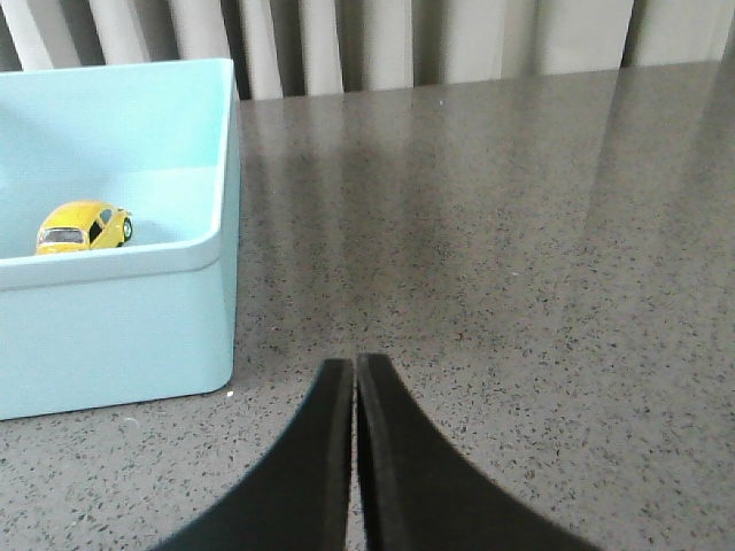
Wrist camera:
camera-to-surface at [132, 91] distance - 51 centimetres.
the surface at [24, 202] ↔ the surface at [209, 471] distance - 36 centimetres.
lens-to-surface at [24, 202] distance - 50 centimetres.
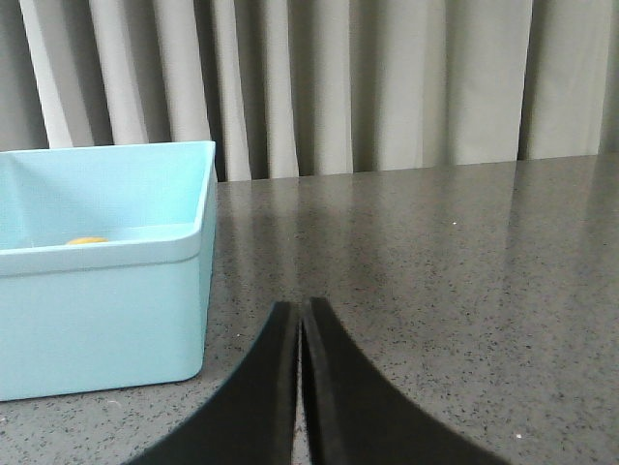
camera-to-surface at [176, 246] distance - 26 centimetres.
the surface at [308, 375] ↔ the surface at [303, 176] distance - 72 centimetres.
lens-to-surface at [308, 375] distance - 9 centimetres.
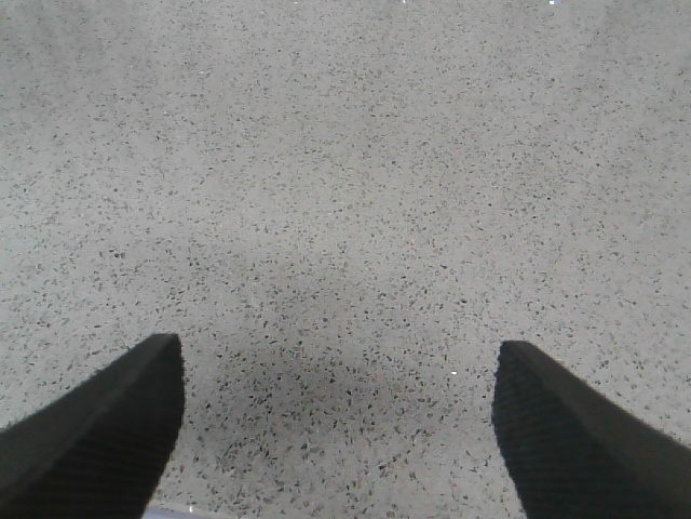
camera-to-surface at [654, 211] distance - 35 centimetres.
the surface at [497, 337] ↔ the surface at [425, 74] distance - 22 centimetres.
lens-to-surface at [497, 337] distance - 29 centimetres.
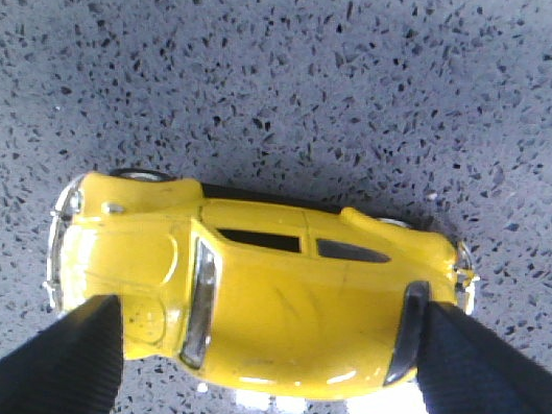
camera-to-surface at [226, 117] distance - 15 centimetres.
the surface at [393, 136] ↔ the surface at [199, 269] distance - 7 centimetres.
lens-to-surface at [158, 107] distance - 15 centimetres.
